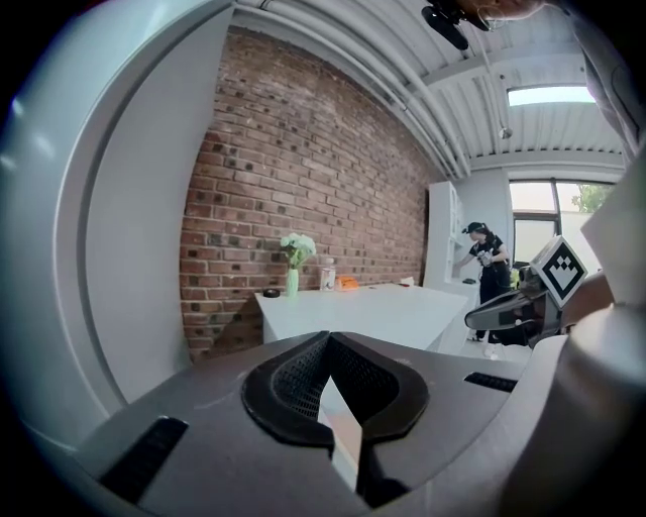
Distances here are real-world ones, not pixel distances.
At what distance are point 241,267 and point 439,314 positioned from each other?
35.79 inches

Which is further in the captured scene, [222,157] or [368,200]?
[368,200]

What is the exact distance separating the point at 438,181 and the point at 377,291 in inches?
88.64

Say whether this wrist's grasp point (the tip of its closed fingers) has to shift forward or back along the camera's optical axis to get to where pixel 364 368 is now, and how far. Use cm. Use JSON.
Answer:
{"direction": "back", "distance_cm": 4.4}

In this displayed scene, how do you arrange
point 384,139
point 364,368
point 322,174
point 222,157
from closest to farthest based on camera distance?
point 364,368, point 222,157, point 322,174, point 384,139

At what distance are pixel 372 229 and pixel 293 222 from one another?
2.032ft

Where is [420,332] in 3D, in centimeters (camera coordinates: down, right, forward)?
(24.0, 30.3, 42.1)

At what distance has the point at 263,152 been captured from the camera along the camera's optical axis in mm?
622

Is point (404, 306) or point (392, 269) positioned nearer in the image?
point (404, 306)

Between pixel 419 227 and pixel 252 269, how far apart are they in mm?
1697

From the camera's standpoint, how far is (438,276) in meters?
1.47

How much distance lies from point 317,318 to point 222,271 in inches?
17.86

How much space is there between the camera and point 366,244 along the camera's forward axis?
1.08 meters

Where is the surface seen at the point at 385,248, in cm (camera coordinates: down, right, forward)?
(-7.8, 48.0, 120.8)

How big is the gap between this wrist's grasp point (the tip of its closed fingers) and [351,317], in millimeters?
448

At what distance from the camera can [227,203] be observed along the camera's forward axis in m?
0.57

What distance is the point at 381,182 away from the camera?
111.3cm

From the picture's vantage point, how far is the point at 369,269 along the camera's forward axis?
1121mm

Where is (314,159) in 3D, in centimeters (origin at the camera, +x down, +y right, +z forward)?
(-56.3, -6.8, 77.6)

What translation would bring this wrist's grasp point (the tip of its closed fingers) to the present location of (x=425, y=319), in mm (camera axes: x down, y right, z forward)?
(189, 383, 411)

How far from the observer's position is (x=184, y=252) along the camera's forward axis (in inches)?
19.27

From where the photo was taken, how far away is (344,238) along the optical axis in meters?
0.95

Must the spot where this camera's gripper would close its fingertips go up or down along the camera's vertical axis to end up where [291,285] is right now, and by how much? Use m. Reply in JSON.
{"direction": "down", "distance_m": 0.065}

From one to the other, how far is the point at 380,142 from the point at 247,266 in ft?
4.50

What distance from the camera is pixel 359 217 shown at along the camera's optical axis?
101.0 centimetres

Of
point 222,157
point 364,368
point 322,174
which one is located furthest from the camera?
point 322,174

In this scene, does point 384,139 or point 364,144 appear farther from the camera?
point 384,139
